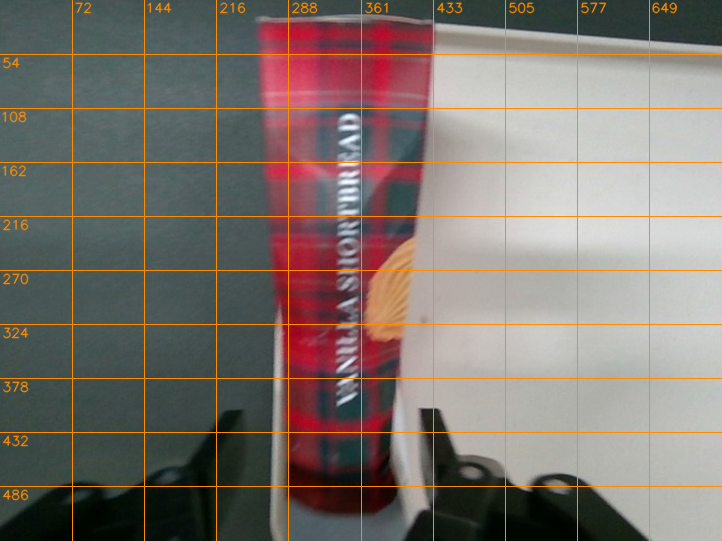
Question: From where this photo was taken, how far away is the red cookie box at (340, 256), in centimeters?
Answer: 12 centimetres

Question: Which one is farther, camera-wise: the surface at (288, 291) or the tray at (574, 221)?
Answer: the tray at (574, 221)

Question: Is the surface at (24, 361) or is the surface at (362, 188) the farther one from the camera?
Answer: the surface at (24, 361)

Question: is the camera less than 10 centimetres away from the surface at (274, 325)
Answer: no

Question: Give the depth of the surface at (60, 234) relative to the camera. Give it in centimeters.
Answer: 21 centimetres

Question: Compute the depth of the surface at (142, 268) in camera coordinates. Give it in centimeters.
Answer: 21 centimetres

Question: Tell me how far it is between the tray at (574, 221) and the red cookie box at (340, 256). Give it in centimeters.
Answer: 15 centimetres

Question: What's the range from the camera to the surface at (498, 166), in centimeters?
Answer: 21 centimetres

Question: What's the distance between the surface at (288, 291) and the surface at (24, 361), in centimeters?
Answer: 17 centimetres

